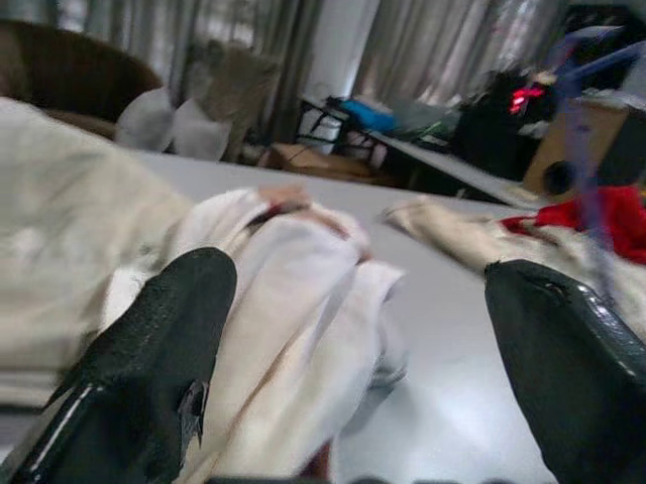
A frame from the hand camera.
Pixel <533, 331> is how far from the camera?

81 mm.

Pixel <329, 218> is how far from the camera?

273 mm.

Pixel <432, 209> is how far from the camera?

661 mm.

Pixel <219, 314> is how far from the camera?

93 mm.

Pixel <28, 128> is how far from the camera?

279 mm.

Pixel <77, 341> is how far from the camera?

196 mm.

